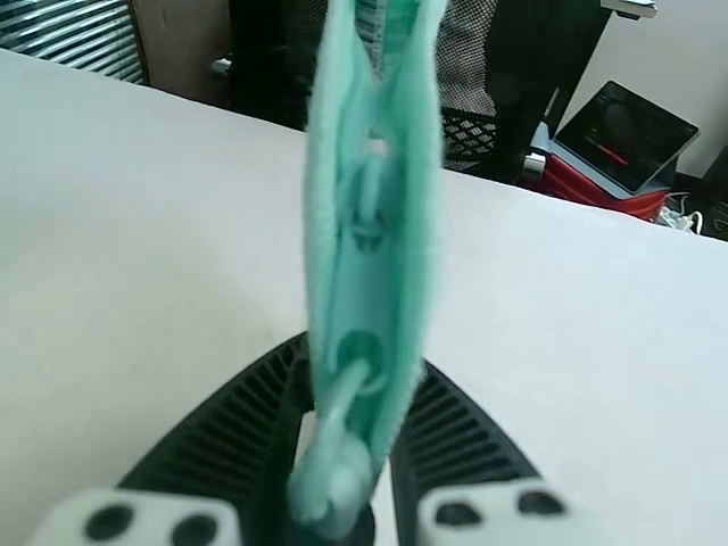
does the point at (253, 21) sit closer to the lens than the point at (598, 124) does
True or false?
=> True
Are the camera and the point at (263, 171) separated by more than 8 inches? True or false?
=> True
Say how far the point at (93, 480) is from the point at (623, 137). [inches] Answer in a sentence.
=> As the crow flies, the point at (93, 480) to the point at (623, 137) is 54.3 inches.
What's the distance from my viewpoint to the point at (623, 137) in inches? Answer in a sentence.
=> The photo places the point at (623, 137) at a depth of 51.0 inches.
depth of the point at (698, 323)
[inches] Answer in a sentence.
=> The range from the camera to the point at (698, 323) is 13.9 inches.
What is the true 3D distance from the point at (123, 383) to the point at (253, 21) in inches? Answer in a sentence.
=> The point at (253, 21) lies at a distance from the point at (123, 383) of about 25.9 inches.
